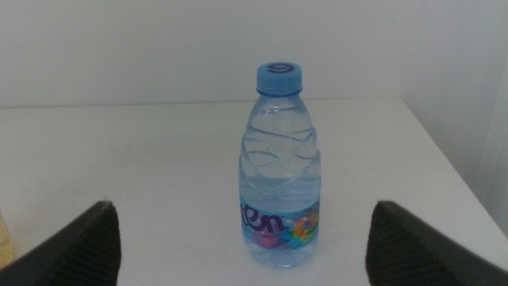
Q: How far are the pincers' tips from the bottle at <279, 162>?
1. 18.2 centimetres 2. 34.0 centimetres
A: 1.
